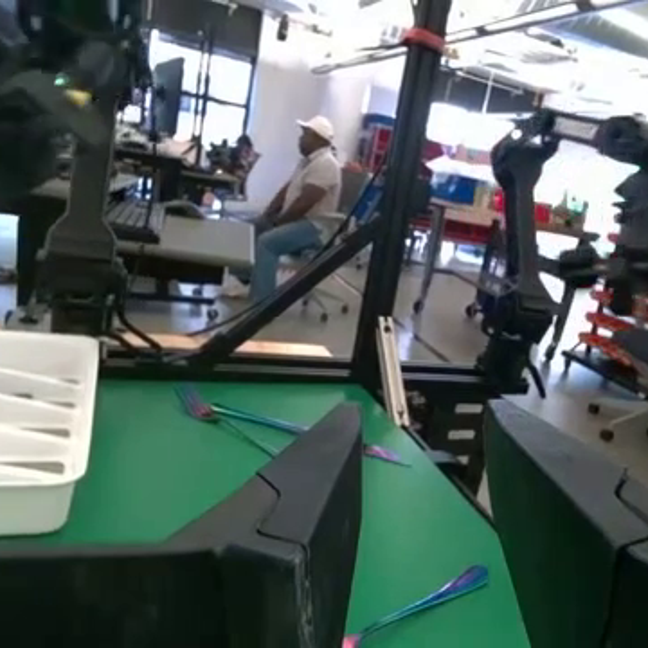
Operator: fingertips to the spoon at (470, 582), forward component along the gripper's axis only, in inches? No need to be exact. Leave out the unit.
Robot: 10
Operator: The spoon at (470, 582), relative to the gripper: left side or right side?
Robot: right
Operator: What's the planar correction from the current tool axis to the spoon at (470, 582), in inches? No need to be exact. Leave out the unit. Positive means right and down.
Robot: 2, 11
